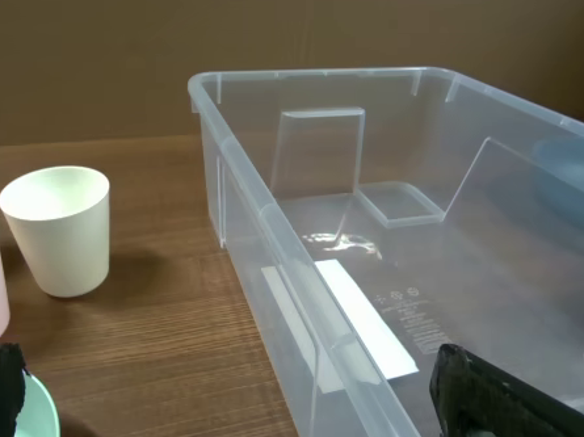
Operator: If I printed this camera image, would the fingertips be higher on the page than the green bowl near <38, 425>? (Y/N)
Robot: Y
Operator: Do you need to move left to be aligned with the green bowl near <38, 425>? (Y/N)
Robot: Y
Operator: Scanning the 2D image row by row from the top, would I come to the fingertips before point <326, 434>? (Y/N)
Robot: Y
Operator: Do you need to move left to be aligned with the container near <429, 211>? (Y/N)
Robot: N
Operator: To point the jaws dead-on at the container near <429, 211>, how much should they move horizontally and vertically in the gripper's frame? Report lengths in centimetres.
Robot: right by 21.3, down by 12.4
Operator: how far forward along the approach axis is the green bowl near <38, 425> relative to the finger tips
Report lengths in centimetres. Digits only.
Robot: 8.0
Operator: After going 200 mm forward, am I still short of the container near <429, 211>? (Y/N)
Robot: Y
